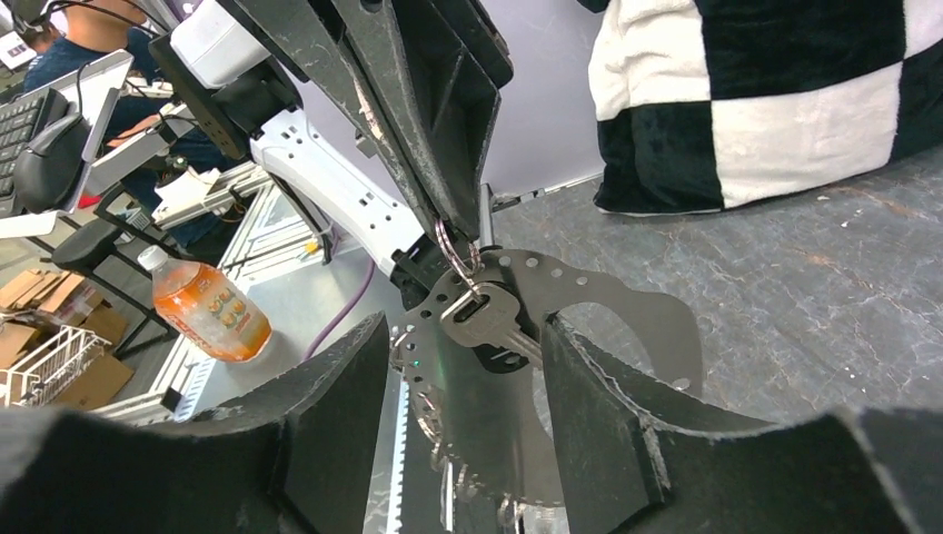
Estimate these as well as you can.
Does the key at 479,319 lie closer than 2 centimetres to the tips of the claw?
Yes
